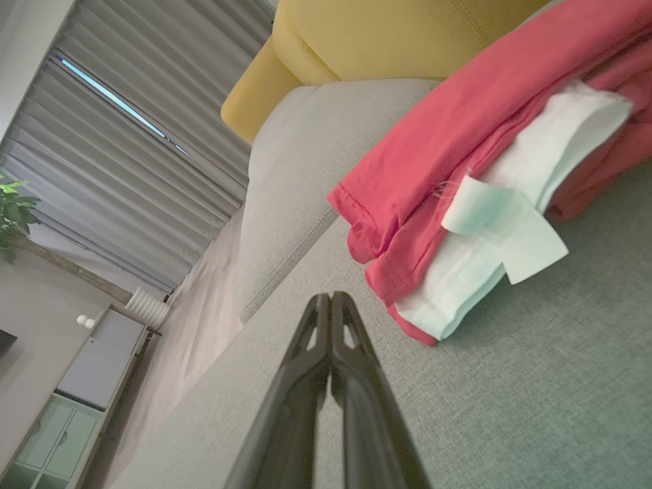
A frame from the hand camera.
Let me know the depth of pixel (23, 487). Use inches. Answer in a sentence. Relative to the camera, pixel (23, 487) sits at a depth of 65.6 inches.
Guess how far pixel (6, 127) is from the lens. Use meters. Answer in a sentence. The camera sees pixel (6, 127) at a depth of 3.154 meters.
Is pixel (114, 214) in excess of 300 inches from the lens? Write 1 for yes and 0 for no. 0
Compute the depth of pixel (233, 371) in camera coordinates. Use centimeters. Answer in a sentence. Along the camera's viewing axis, pixel (233, 371) is 37.5 centimeters out.
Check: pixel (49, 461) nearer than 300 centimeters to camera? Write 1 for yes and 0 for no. 1
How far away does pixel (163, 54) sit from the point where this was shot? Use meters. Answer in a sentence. Looking through the camera, pixel (163, 54) is about 3.199 meters away.
